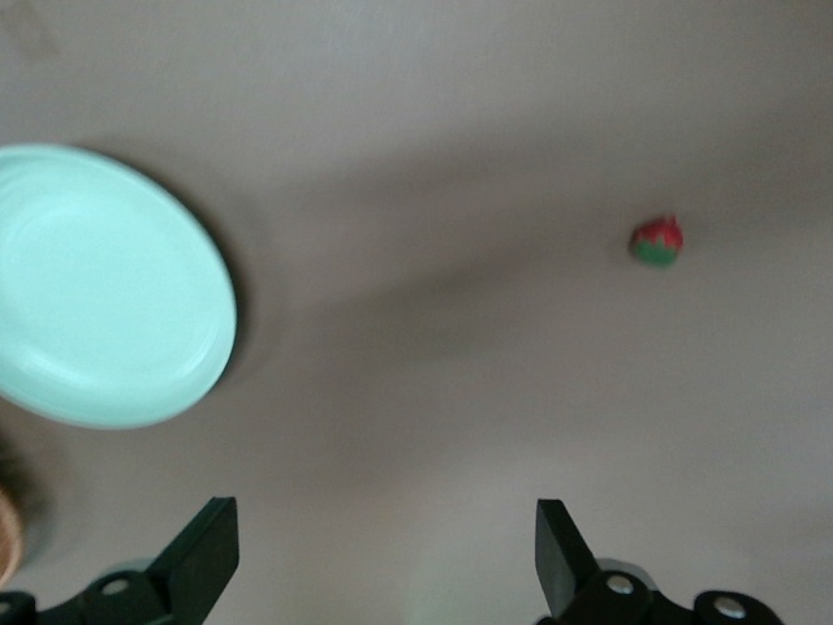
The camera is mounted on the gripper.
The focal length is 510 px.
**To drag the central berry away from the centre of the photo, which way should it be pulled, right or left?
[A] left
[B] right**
[B] right

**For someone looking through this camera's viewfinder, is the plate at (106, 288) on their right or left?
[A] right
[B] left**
[B] left

